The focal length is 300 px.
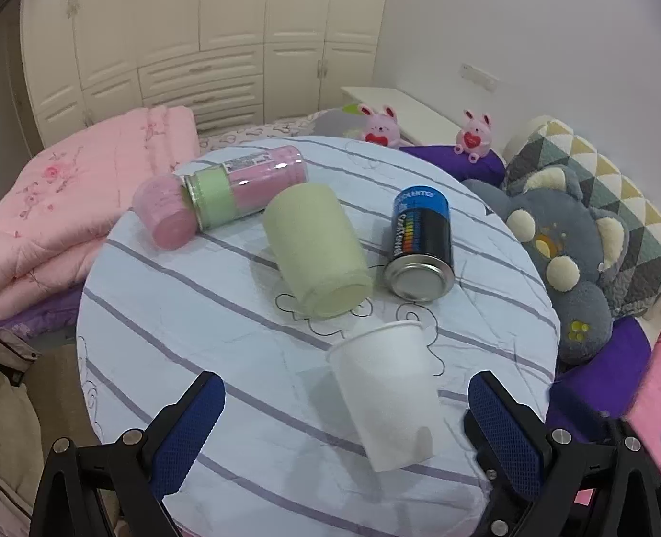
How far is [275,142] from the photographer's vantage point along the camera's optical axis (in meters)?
0.45

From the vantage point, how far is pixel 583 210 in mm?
554

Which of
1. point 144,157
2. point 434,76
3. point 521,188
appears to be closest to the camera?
point 521,188

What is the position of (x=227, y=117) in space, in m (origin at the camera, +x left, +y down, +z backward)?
(0.672, -0.990, -1.662)

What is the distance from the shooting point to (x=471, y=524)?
0.13 metres

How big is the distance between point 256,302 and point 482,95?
1.38 meters

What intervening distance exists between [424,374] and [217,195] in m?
0.25

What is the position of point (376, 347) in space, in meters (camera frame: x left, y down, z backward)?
(-0.026, 0.045, -0.165)

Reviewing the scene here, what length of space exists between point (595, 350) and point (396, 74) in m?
1.83

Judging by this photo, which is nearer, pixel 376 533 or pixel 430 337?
pixel 376 533

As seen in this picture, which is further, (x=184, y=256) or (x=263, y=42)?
(x=263, y=42)

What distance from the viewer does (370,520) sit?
0.458 feet

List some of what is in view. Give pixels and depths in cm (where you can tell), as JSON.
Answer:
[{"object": "round table", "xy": [197, 337], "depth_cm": 22.8}, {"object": "grey plush cushion", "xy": [562, 256], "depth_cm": 58.0}, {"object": "pink quilt", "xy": [64, 204]}, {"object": "blue-black can", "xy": [421, 244], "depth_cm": 23.7}, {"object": "white paper cup", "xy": [387, 394], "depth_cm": 15.6}, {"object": "pale green cup", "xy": [316, 251], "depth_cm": 22.4}]

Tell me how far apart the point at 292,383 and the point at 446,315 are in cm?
15.3

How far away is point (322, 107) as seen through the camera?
1877 mm

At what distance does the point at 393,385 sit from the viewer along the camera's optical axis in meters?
0.16

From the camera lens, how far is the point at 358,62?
5.509 ft

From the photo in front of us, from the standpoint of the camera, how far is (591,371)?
1.311 ft
